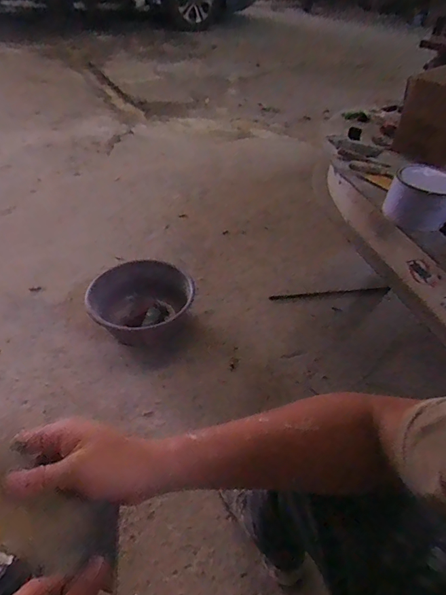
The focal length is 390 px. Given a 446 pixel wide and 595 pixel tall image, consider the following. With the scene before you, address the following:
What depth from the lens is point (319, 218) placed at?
173.5 cm

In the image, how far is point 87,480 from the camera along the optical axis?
1.102 ft

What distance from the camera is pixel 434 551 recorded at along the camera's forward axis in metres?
0.418

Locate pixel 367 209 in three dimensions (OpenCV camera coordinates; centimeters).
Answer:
(36.1, -21.9, 97.2)

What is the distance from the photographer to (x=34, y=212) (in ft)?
6.319

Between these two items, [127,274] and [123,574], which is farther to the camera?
[127,274]

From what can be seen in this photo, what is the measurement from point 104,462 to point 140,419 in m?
0.802

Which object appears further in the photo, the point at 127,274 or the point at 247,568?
the point at 127,274

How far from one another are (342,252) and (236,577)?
124.3 cm

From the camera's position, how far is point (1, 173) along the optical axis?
2.188m

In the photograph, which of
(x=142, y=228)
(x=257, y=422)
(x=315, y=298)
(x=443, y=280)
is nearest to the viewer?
(x=257, y=422)

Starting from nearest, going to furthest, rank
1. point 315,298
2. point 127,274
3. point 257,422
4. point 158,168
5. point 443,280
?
point 257,422, point 443,280, point 127,274, point 315,298, point 158,168

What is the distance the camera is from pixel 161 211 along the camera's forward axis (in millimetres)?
1834

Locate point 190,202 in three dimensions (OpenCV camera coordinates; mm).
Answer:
(-159, -464, 1940)

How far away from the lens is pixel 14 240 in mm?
1754

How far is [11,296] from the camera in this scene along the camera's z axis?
1486 mm

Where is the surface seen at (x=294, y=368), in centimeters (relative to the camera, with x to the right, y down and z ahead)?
(23.6, 23.3, 126.3)

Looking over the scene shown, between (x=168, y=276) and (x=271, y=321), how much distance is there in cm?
41.4

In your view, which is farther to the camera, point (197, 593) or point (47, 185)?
point (47, 185)

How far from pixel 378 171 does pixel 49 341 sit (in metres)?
1.137

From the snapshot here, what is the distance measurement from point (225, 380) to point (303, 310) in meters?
0.439

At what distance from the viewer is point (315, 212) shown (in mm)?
1741

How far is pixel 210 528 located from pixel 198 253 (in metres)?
1.168
